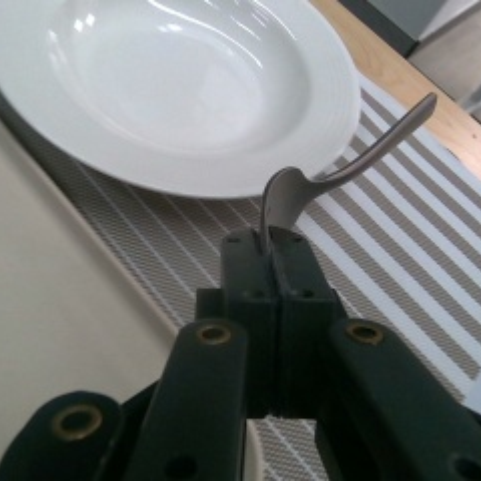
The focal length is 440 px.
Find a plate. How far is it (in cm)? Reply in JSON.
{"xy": [167, 83], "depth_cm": 25.3}
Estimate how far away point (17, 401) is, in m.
0.163
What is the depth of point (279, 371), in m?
0.081
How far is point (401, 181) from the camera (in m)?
0.282
